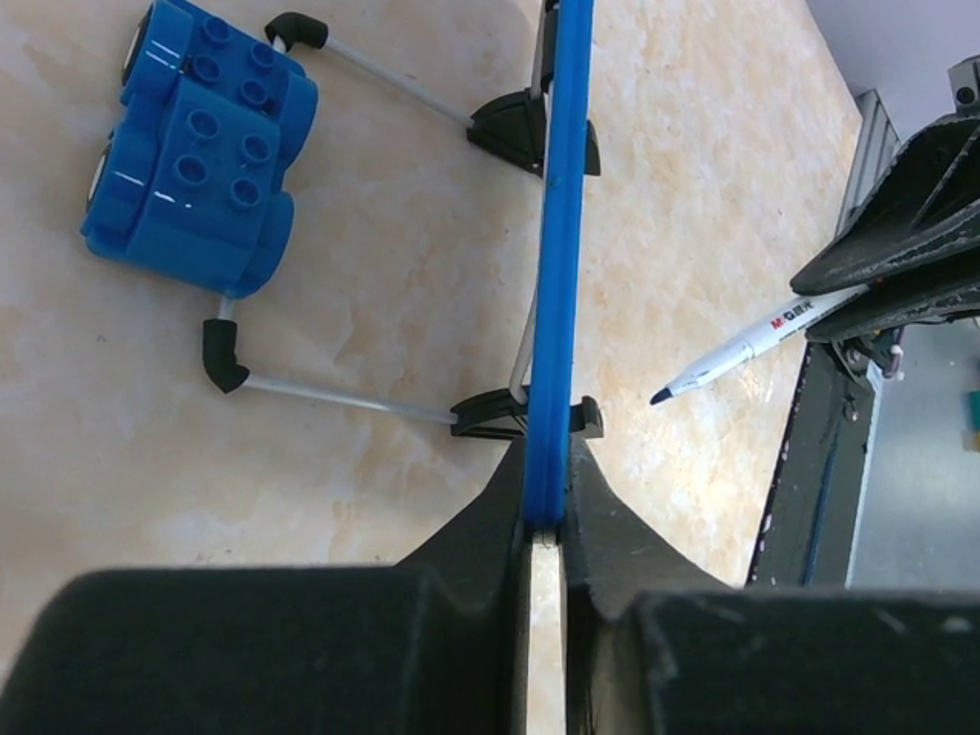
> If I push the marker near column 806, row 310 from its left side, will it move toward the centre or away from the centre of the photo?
away from the centre
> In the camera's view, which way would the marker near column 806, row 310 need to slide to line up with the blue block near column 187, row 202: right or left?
left
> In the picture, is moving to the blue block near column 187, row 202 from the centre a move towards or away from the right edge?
away from
